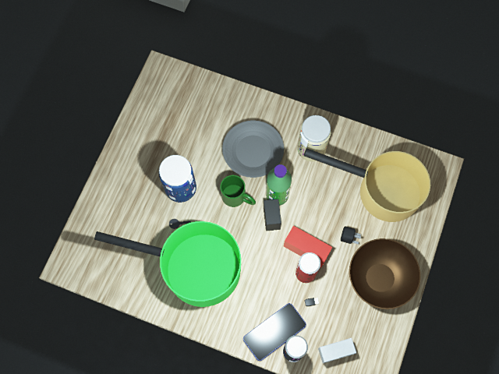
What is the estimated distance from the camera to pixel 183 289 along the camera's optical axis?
1710mm

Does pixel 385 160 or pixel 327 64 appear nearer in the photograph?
pixel 385 160

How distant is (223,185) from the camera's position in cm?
176.0

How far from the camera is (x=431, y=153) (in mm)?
1833

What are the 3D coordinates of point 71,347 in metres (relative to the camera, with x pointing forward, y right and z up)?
(2.421, -0.654, -0.588)

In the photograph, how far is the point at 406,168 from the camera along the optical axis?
5.916 feet

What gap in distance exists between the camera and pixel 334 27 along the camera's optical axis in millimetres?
2847

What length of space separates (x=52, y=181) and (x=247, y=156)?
1116 mm

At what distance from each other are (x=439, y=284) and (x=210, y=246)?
113.0 cm

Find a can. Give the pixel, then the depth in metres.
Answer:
(295, 348), 1.535 metres

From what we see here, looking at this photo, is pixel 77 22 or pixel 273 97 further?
pixel 77 22

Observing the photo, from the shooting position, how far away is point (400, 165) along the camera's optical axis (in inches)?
71.08

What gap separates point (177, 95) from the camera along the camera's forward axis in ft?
6.206

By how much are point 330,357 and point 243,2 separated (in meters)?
1.779

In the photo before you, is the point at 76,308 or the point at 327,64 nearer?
the point at 76,308

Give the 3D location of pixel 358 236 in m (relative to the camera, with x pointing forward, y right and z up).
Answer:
(1.725, 0.284, -0.129)

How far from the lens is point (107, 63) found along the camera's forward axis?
279.4 cm

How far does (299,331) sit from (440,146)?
4.277 feet

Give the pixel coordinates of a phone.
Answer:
(274, 332)
